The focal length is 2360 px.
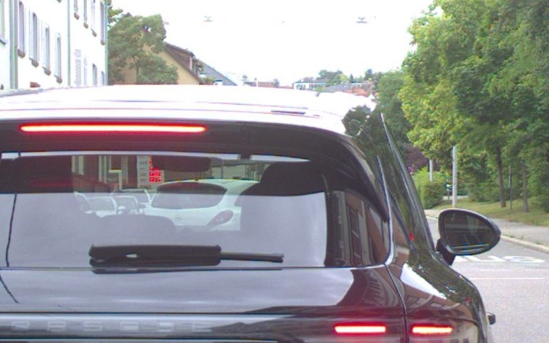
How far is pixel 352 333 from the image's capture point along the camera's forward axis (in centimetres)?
541

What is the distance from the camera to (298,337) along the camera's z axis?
5372 mm

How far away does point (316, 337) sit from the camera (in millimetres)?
5368

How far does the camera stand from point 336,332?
17.6 ft

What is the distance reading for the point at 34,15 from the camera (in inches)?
3050

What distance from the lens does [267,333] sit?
534cm

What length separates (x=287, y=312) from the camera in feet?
18.1

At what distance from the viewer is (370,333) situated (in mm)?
5427
